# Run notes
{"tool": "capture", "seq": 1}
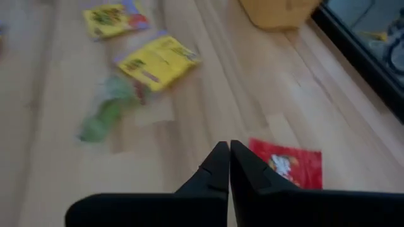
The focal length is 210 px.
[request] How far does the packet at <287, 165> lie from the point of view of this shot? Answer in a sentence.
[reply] The image puts the packet at <287, 165> at a depth of 20 centimetres.
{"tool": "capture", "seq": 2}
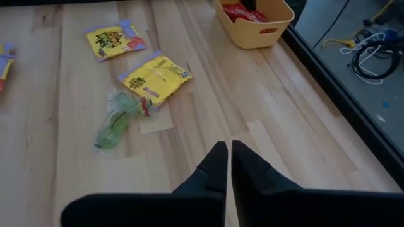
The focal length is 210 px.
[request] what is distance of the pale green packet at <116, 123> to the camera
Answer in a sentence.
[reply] The camera is separated from the pale green packet at <116, 123> by 24 centimetres.
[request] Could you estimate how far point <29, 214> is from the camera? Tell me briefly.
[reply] The depth of point <29, 214> is 19 centimetres.
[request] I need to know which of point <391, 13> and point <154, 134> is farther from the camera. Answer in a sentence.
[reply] Between point <391, 13> and point <154, 134>, the one lying at greater depth is point <391, 13>.
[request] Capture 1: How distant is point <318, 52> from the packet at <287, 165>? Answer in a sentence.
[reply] A straight line from the packet at <287, 165> to point <318, 52> would be 18 centimetres long.
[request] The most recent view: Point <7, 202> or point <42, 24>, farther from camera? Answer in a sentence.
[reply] Of point <7, 202> and point <42, 24>, the one sitting further away is point <42, 24>.
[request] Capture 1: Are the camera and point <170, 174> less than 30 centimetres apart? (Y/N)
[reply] Y
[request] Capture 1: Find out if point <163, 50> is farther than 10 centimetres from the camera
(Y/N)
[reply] Y
